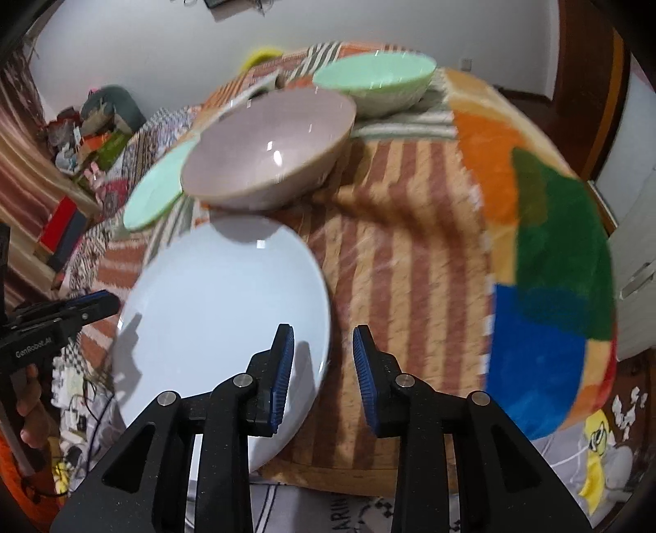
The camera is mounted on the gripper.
Give me the range from the camera to the mint green plate near 156,197. Give it in mm. Reply in plain English. Answer: Looks like 322 millimetres.
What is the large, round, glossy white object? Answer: A plate
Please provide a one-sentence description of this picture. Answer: A black two-jaw gripper with blue pads is positioned over a round surface draped in a colourful patterned cloth, on which several dishes are set out in a cluttered room.
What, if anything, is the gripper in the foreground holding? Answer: The gripper is not holding anything, as its jaws are open and empty.
